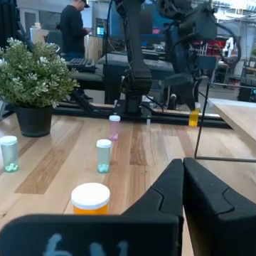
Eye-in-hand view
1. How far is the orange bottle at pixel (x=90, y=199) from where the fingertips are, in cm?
19
